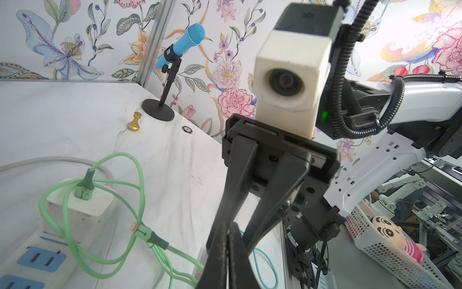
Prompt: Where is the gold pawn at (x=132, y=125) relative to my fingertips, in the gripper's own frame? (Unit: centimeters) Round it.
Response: 26cm left, 7cm down, 34cm forward

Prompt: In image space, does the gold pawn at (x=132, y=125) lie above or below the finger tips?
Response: above

